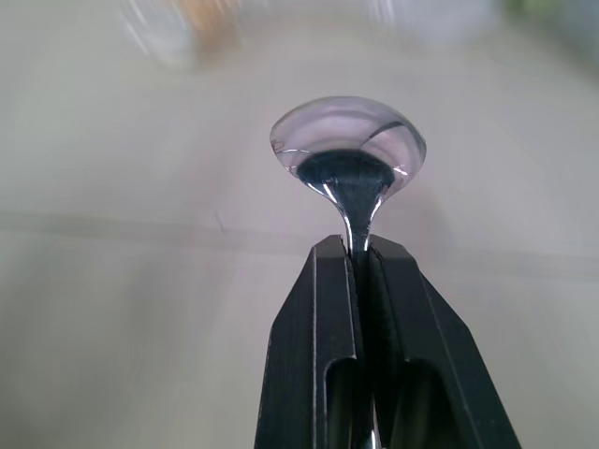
For the log: distance between the metal spoon at pixel (348,151) and the surface at (328,318)?
a: 2 centimetres
b: 3 centimetres
c: 6 centimetres
d: 11 centimetres
c: 6 centimetres
Please estimate how far the surface at (397,256) lies from the surface at (347,195). (in cm) Round it.
3 centimetres
Which sits closer to the camera, the surface at (397,256) or the metal spoon at pixel (348,151), in this frame?
a: the metal spoon at pixel (348,151)
b: the surface at (397,256)
b: the surface at (397,256)
please estimate depth for the surface at (328,318)
a: 13 centimetres
b: 6 centimetres
c: 29 centimetres
b: 6 centimetres
Checking: how far is the surface at (395,265) from my camera right now?
a: 4 centimetres
b: 7 centimetres
b: 7 centimetres
Relative to the camera, is the surface at (322,259) farther off than the surface at (306,166)?
a: No
b: Yes
a: No
